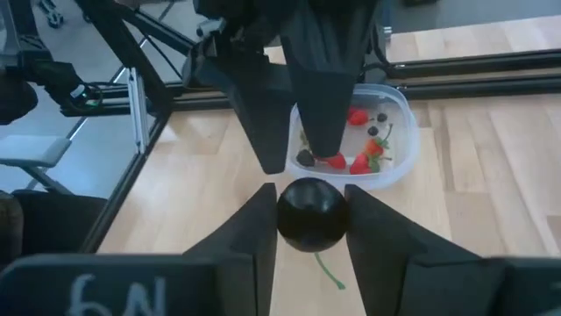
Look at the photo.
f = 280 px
Input: Report the point-to-point distance between the tupperware at (383, 141) and the dark round berry at (311, 215). Measure in metres.
Output: ~0.351m
Input: How far should the jaws open to grab the dark round berry, in metres?
Output: ~0.024m
